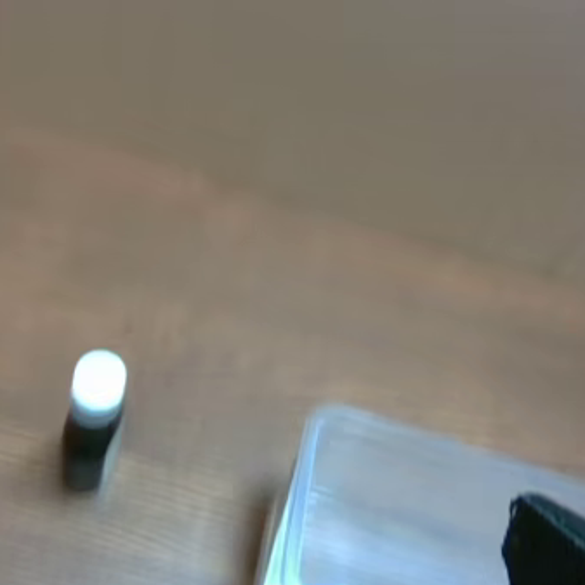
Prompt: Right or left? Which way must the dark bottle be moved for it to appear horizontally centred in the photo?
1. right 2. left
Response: 1

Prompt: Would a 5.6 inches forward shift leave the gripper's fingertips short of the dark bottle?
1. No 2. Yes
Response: 2

